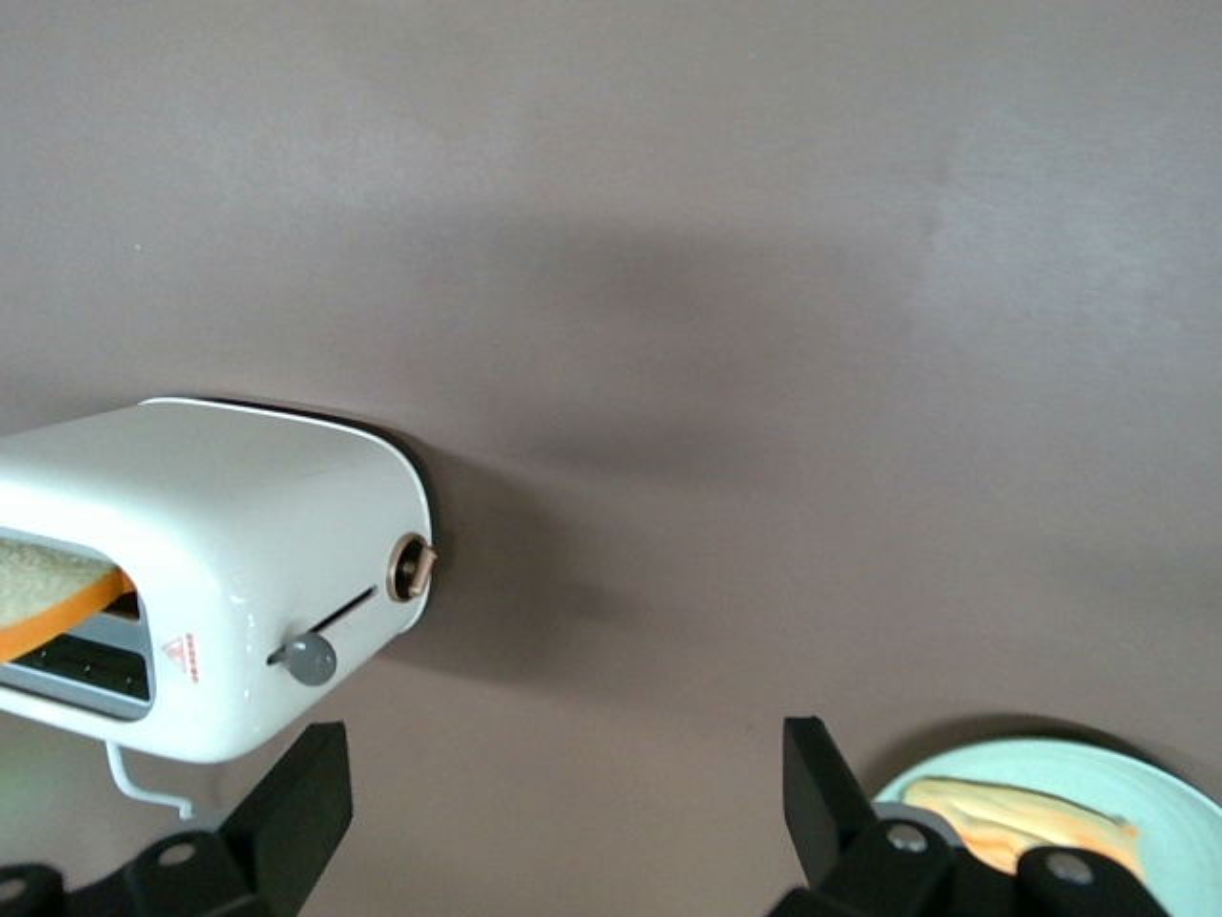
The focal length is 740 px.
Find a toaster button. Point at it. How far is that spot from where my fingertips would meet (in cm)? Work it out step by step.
Where the fingertips would meet: pixel (573, 713), depth ≈ 15.5 cm
Toaster button: pixel (302, 660), depth ≈ 31.8 cm
Ahead = object depth - fingertip depth = 31.8 - 15.5 = 16.3 cm
Right of the fingertips ≈ -12.8 cm
Down from the fingertips ≈ 3.4 cm
Total distance = √(ahead² + right² + down²) = √(16.3² + (-12.8)² + 3.4²) = 21.0 cm
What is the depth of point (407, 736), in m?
0.50
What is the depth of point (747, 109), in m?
0.34
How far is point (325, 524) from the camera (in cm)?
35.4
